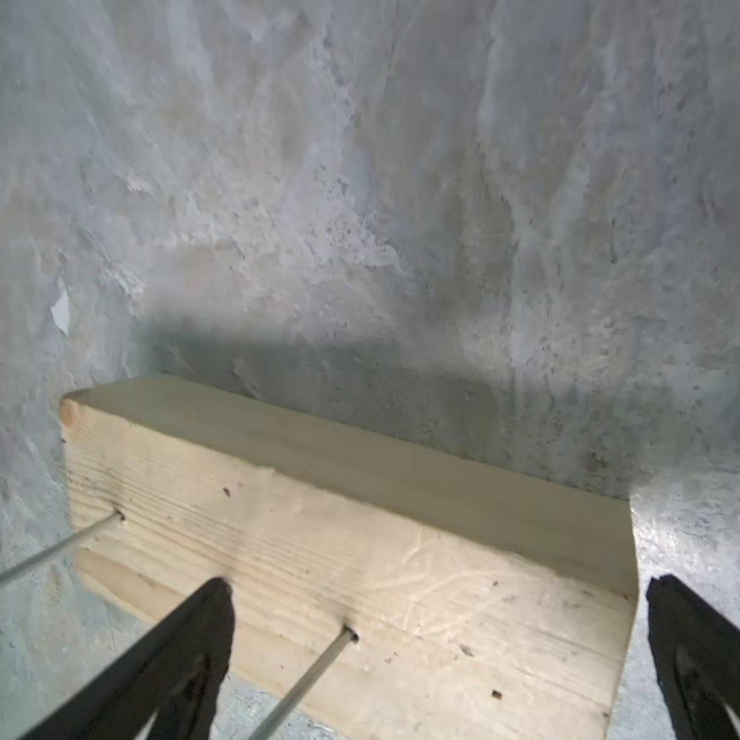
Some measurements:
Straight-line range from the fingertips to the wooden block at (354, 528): 3.1cm.
